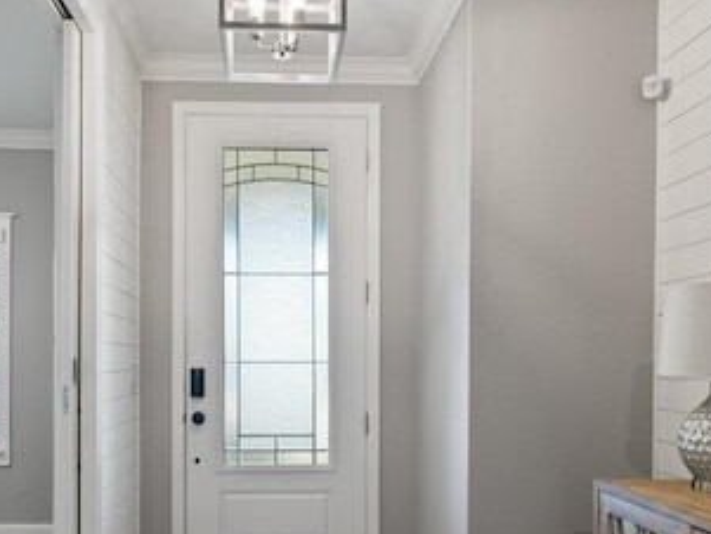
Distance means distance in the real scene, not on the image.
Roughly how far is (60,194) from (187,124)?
1191 millimetres

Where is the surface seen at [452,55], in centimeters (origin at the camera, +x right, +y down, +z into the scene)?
(38, -83, 340)

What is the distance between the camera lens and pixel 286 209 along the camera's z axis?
3.99 meters

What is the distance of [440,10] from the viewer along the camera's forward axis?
3437mm

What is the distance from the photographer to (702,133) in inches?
111

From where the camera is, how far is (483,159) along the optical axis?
3068 mm

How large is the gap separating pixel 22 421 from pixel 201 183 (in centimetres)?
232

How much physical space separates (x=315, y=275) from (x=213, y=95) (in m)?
0.98

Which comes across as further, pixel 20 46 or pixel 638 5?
pixel 20 46

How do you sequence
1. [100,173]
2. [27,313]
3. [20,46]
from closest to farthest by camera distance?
1. [100,173]
2. [20,46]
3. [27,313]

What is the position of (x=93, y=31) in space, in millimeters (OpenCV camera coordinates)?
(-954, -843, 2984)

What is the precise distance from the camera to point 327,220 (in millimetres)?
3985

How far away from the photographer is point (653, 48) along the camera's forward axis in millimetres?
3167

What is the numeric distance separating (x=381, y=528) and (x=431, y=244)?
139cm

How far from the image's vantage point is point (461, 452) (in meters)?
3.06

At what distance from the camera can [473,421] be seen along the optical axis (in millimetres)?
2969

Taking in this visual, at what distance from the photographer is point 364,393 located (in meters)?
3.94

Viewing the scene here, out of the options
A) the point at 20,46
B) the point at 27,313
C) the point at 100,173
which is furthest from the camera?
the point at 27,313

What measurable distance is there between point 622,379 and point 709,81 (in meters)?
1.04

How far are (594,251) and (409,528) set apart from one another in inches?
66.0

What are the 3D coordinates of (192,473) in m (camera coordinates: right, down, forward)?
(-0.79, 1.00, 3.82)

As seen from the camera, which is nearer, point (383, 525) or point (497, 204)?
point (497, 204)

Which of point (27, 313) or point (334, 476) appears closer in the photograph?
point (334, 476)
